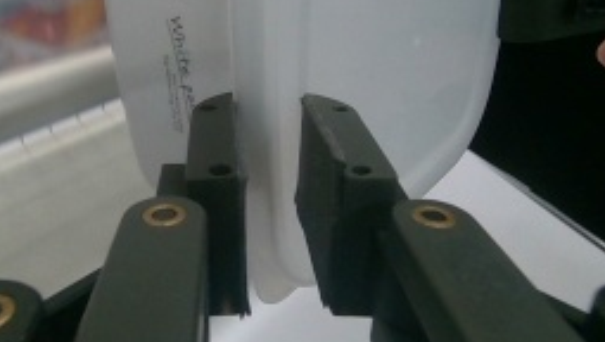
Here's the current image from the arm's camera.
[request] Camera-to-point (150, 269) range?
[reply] 0.062 metres.
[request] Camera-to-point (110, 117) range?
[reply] 0.427 metres.
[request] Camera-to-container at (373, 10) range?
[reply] 0.156 metres.
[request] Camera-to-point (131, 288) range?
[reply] 0.059 metres.
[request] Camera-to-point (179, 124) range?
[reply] 0.160 metres.
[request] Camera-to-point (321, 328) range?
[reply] 0.382 metres.
